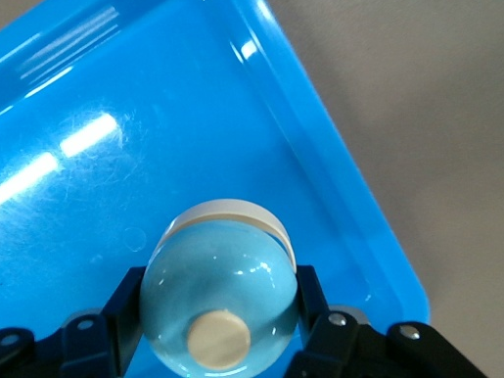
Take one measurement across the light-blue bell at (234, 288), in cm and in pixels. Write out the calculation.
True size ~ 5.3 cm
Edges: (141, 288), (297, 288)
Size in the image = 297 - 141 = 156 px
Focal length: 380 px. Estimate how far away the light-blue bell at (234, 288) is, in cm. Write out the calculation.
Depth = focal length * true size / size in the image = 380 * 5.3 / 156 = 12.9 cm
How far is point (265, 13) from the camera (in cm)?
18.0
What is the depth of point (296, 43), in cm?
21.1
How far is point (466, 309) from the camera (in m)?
0.237
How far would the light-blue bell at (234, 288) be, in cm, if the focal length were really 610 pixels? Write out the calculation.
Depth = focal length * true size / size in the image = 610 * 5.3 / 156 = 20.7 cm
